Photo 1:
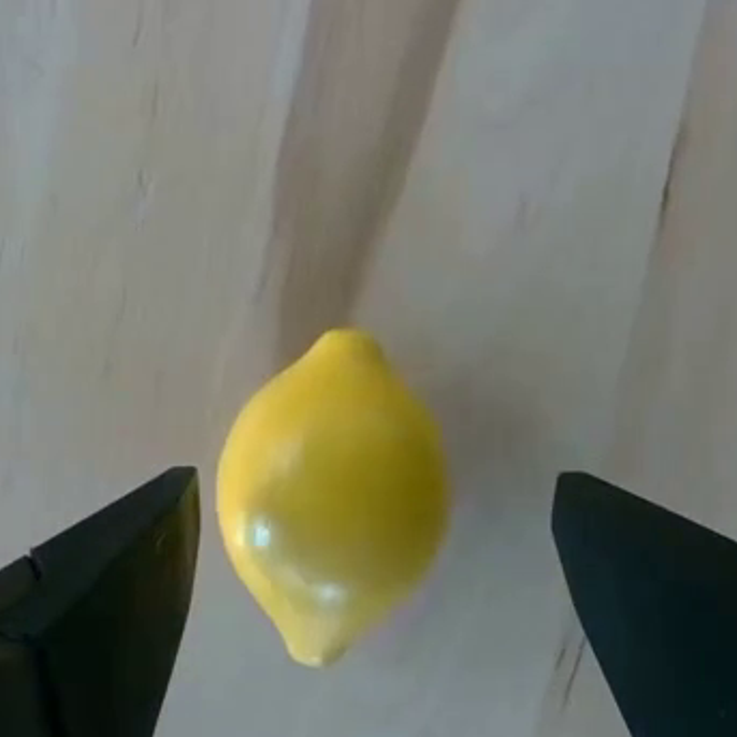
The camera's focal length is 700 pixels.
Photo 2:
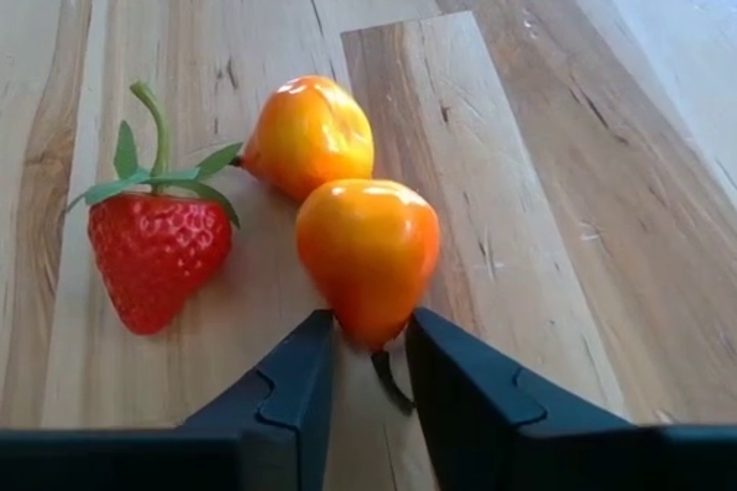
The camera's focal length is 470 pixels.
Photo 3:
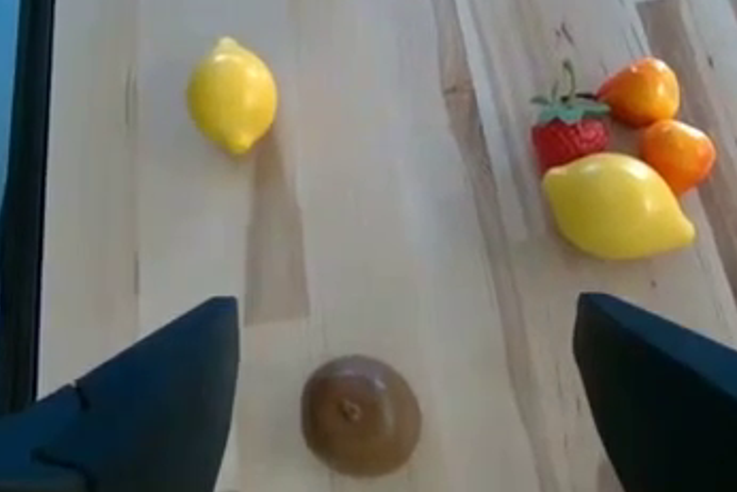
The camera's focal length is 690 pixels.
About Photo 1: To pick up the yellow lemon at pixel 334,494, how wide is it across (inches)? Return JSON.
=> {"answer_in": 1.8}
